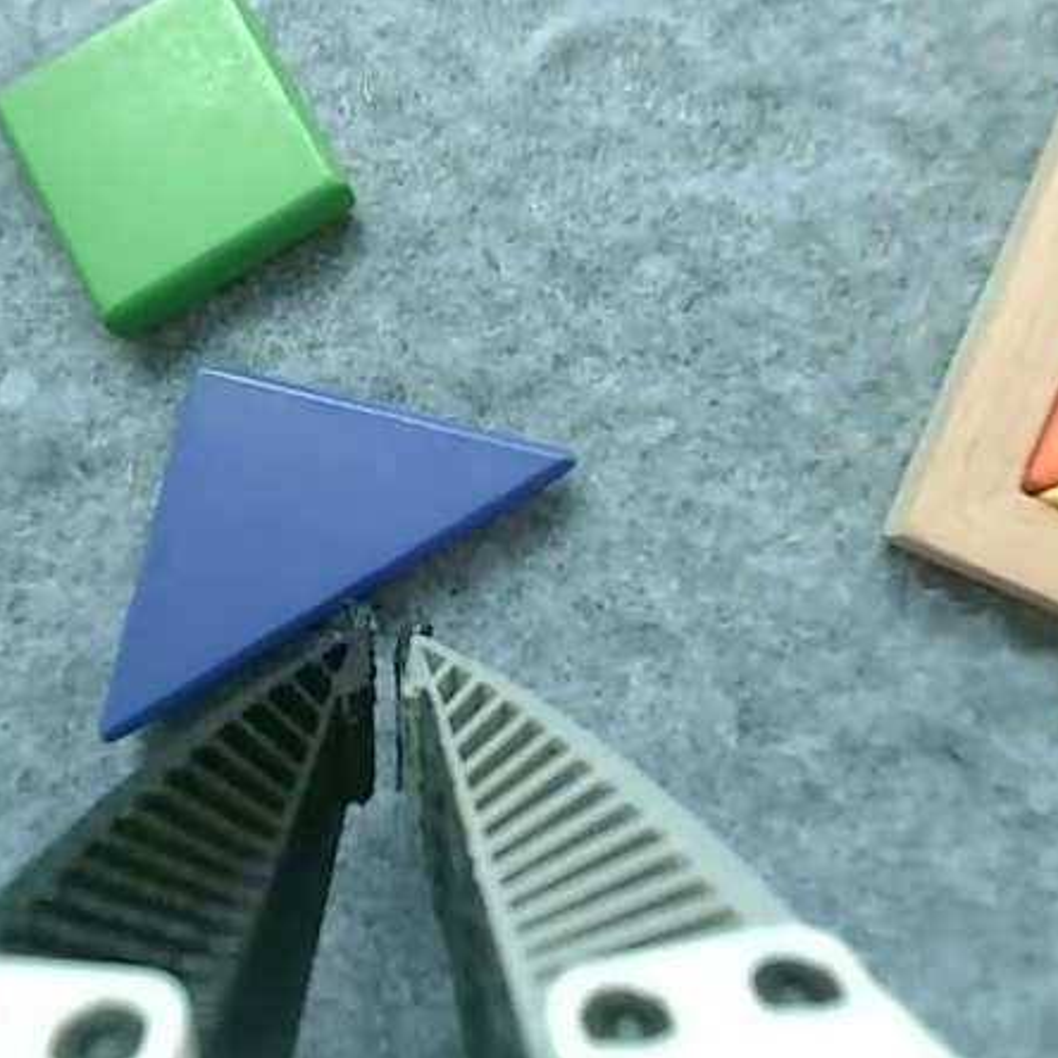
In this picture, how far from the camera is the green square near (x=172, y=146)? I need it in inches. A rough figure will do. The green square near (x=172, y=146) sits about 5 in away.
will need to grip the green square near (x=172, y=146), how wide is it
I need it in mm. That'd be about 35 mm.
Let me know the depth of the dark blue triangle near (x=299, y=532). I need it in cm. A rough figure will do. 13 cm, roughly.
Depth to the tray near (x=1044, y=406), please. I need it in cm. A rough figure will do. I'd estimate 12 cm.
